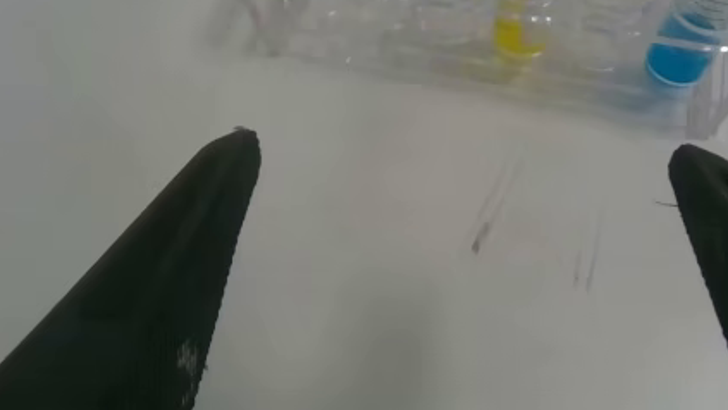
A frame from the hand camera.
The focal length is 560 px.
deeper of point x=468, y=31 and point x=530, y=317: Point x=468, y=31
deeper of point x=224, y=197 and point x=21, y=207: Point x=21, y=207
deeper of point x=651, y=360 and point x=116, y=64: Point x=116, y=64
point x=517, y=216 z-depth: 26.8 cm
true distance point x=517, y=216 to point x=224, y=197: 19.2 cm
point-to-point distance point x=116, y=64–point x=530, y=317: 28.2 cm
